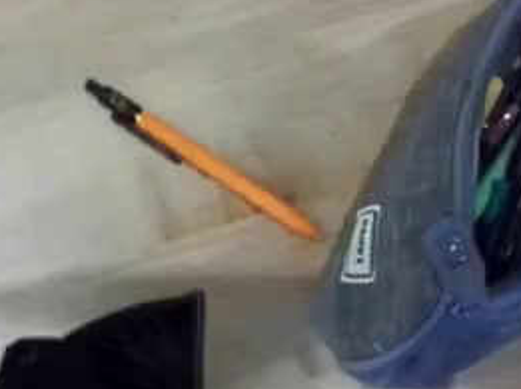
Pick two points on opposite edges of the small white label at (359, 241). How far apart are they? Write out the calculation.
True size ≈ 3.7 cm
Endpoints: (356, 281), (363, 208)
Apparent size = √((363 - 356)² + (281 - 208)²) = 73 px
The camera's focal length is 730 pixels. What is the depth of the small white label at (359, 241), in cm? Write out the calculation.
Distance = focal length · true size / apparent size = 730 · 3.7 / 73 = 37.0 cm
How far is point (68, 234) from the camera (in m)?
0.377
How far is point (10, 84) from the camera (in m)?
0.384
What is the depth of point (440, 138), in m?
0.312
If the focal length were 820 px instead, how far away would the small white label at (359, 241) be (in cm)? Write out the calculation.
Distance = focal length · true size / apparent size = 820 · 3.7 / 73 = 41.6 cm
